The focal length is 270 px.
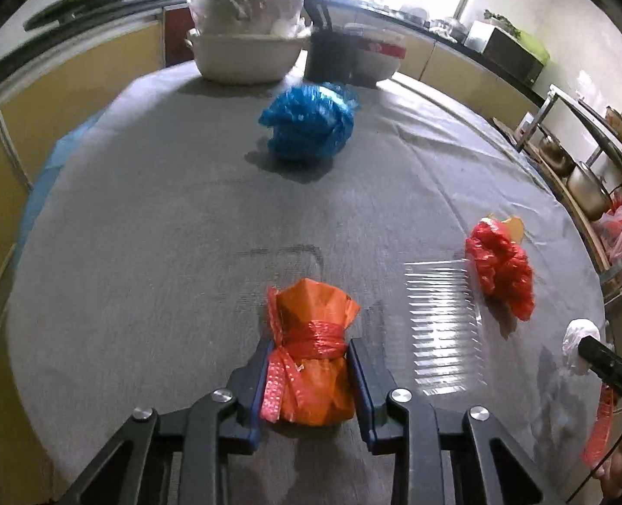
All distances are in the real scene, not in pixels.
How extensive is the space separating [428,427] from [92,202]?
24.9cm

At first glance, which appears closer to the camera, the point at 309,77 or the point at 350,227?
the point at 350,227

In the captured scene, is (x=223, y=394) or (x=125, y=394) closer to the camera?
(x=223, y=394)

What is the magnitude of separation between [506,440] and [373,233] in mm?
162

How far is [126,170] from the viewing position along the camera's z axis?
0.183 metres

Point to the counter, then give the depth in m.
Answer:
(157, 241), 0.153 m

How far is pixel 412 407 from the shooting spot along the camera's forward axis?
0.223 feet

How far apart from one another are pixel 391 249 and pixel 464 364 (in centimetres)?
9.8

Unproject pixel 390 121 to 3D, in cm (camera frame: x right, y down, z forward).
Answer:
(10.7, -18.2, 32.3)

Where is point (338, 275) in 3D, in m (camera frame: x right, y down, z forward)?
(0.017, 0.015, 0.166)

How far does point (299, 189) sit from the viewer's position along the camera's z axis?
0.204 metres

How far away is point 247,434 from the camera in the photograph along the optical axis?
6.2cm

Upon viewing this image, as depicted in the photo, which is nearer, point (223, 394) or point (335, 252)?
point (223, 394)

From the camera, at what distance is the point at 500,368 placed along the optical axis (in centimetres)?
14.9

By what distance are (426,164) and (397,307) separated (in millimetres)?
195

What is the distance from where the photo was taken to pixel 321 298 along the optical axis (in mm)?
121

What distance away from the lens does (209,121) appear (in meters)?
0.244

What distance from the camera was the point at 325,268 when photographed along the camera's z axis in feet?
0.549
